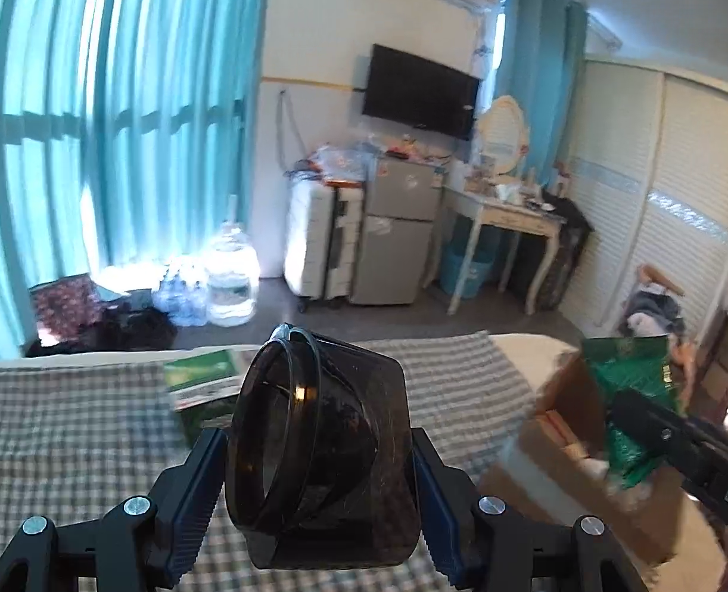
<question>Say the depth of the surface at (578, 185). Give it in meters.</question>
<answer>2.29</answer>
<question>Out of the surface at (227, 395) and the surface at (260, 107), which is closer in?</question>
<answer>surface at (227, 395)</answer>
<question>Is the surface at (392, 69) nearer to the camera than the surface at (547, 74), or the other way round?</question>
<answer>surface at (392, 69)</answer>
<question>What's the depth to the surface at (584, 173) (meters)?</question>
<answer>2.23</answer>
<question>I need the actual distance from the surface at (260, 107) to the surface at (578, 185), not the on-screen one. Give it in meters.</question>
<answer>2.18</answer>
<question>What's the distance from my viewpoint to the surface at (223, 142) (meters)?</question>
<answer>1.72</answer>
